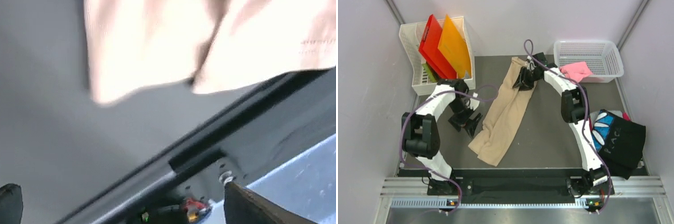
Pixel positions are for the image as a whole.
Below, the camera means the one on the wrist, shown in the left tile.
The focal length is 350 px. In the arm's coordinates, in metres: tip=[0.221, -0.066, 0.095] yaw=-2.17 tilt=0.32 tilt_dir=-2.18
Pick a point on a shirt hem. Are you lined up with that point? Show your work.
Shirt hem: pixel (315, 53)
Going straight down, the gripper lands at: (75, 69)
Offset right in the picture ~ 0.166 m
Offset up in the picture ~ -0.018 m (as if seen from straight overhead; perspective puts the point's pixel above the landing spot)
Picture right, in the arm's axes = (cos(yaw), sin(yaw)) = (cos(-2.17), sin(-2.17)) = (-0.564, -0.826)
Picture up, in the arm's axes = (-sin(yaw), cos(yaw)) = (0.826, -0.564)
Move = offset right * picture right + offset up * picture up = 0.166 * (-0.564, -0.826) + (-0.018) * (0.826, -0.564) = (-0.108, -0.127) m
Target = tip + move = (0.221, -0.066) + (-0.108, -0.127) = (0.113, -0.193) m
Distance to move = sqrt((-0.108)**2 + (-0.127)**2) = 0.167 m
Lined up (within 0.02 m)? 0.167 >= 0.02, so no
